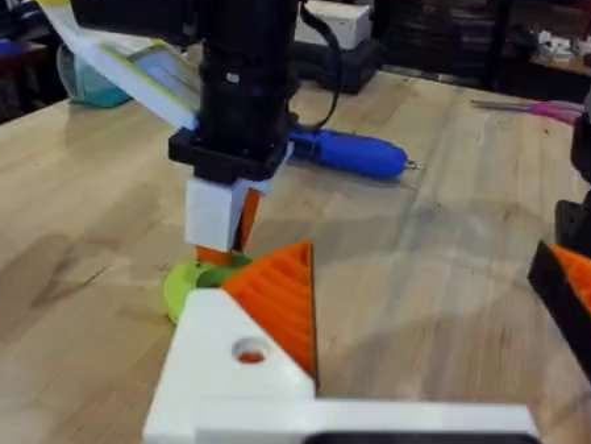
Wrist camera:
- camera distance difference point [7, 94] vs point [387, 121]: 167.8 cm
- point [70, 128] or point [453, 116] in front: point [70, 128]
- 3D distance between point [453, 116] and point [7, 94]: 239.2 cm
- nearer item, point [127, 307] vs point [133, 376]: point [133, 376]
